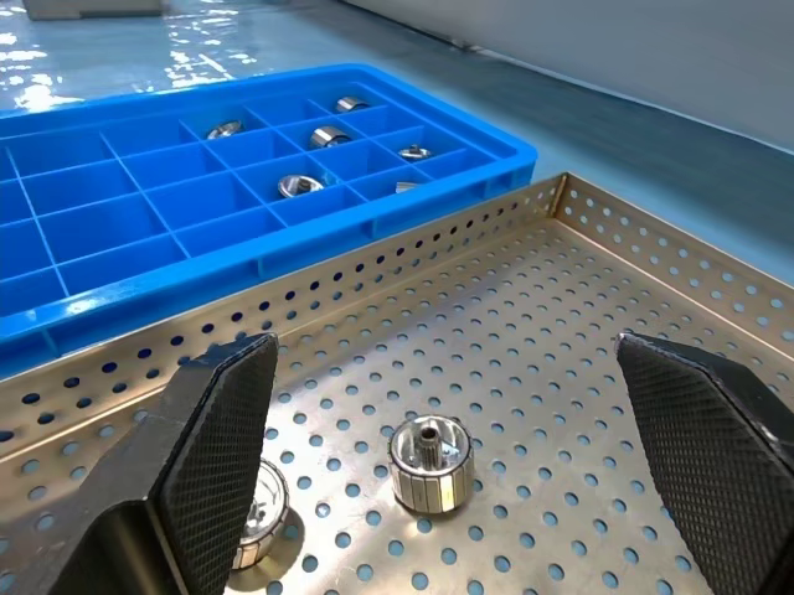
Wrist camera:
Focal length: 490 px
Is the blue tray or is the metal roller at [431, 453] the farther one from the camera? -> The blue tray
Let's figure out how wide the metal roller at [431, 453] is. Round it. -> 3 cm
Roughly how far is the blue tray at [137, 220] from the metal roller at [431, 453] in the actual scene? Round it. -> 23 cm
